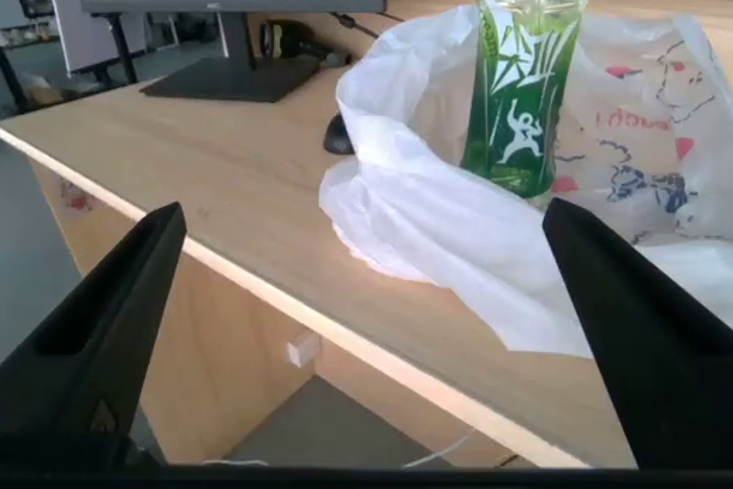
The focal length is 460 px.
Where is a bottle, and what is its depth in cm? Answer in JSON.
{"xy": [531, 9], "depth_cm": 27.1}
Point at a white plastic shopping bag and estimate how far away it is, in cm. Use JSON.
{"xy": [667, 166], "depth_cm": 34.7}
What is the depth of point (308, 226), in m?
0.414
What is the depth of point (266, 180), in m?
0.489
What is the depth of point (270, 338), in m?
1.284
